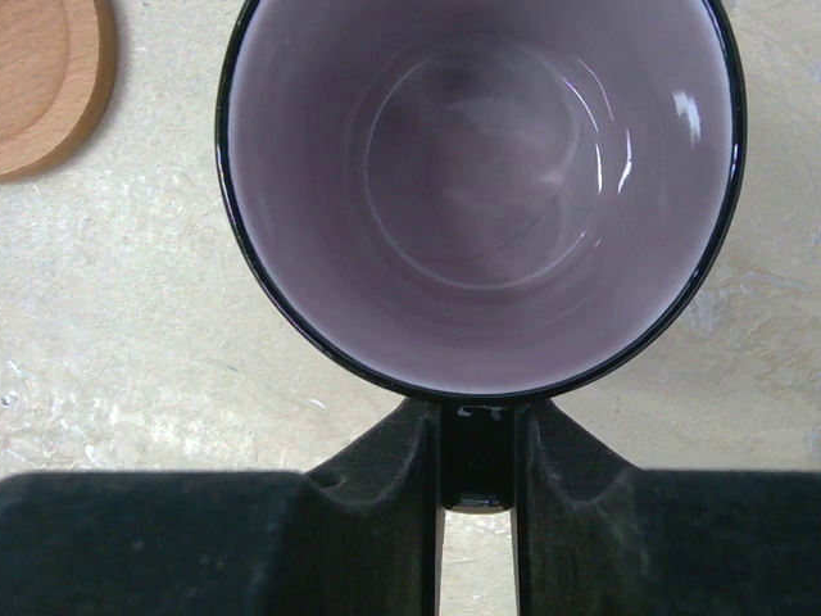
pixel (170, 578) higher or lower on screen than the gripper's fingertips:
lower
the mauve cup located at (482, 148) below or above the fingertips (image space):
above
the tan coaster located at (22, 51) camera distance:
166 mm
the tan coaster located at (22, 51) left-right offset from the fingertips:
138 mm to the left
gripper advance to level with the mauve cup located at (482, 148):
63 mm
